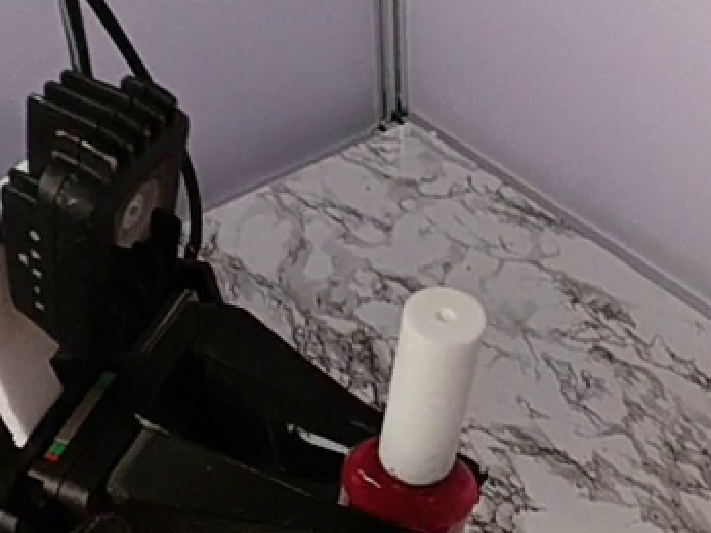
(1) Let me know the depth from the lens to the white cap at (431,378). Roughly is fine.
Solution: 0.13 metres
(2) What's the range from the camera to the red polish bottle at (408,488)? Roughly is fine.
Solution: 0.15 metres
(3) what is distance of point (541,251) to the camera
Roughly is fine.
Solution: 0.74 metres
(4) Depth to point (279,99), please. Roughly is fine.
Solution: 0.90 metres
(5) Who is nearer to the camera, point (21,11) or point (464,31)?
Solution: point (21,11)
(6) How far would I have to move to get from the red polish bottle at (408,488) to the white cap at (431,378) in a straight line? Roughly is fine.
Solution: 0.03 metres
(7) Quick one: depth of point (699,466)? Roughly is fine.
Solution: 0.53 metres
